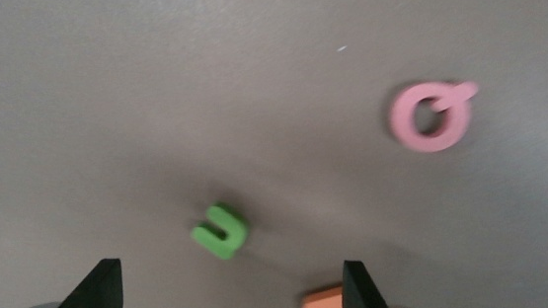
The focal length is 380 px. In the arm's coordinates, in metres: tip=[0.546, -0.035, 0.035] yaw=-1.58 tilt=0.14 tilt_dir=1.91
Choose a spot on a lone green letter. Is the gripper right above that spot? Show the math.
Lone green letter: at (221, 231)
Going straight down, the gripper lands at: (247, 241)
Offset right in the picture: about -0.013 m
Offset up in the picture: about 0.006 m
Picture right, in the arm's axes = (cos(yaw), sin(yaw)) = (cos(-1.58), sin(-1.58)) = (-0.009, -1.000)
Picture up, in the arm's axes = (-sin(yaw), cos(yaw)) = (1.000, -0.009)
Move = offset right * picture right + offset up * picture up = -0.013 * (-0.009, -1.000) + 0.006 * (1.000, -0.009) = (0.006, 0.013) m
New position = tip + move = (0.546, -0.035) + (0.006, 0.013) = (0.552, -0.022) m
Length of the move = sqrt(0.006^2 + 0.013^2) = 0.014 m
Lined up (within 0.02 m)? 0.014 < 0.02, so yes
